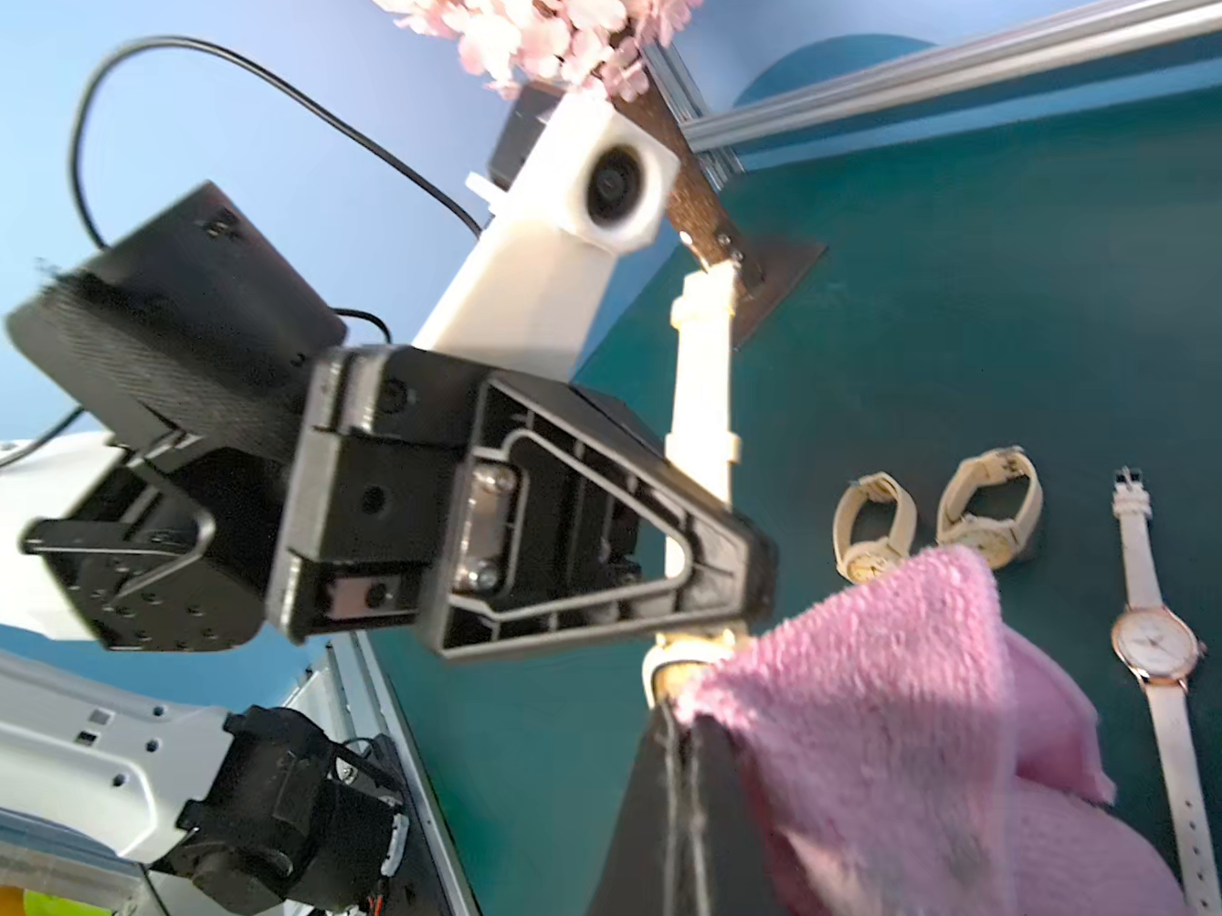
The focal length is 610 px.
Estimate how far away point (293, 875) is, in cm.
38.0
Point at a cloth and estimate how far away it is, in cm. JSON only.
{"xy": [953, 689], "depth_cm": 10.2}
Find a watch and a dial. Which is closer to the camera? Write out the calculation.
Watch: pixel (965, 525), depth ≈ 33.4 cm
Dial: pixel (1154, 639), depth ≈ 27.2 cm
Comparison: 27.2 < 33.4
Closer to the camera: dial
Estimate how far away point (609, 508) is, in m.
0.161
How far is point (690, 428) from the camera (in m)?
0.137
